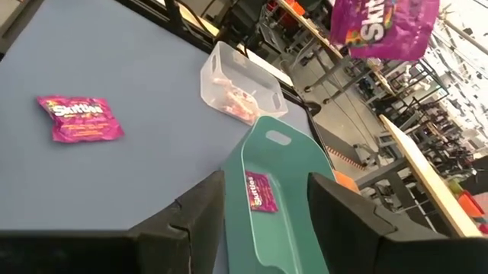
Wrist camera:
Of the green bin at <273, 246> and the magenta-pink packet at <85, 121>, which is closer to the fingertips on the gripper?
The magenta-pink packet.
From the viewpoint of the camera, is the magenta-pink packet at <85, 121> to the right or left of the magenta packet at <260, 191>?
Left.
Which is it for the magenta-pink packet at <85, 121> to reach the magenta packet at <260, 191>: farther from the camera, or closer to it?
Farther.
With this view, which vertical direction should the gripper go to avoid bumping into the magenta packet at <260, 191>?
Up.
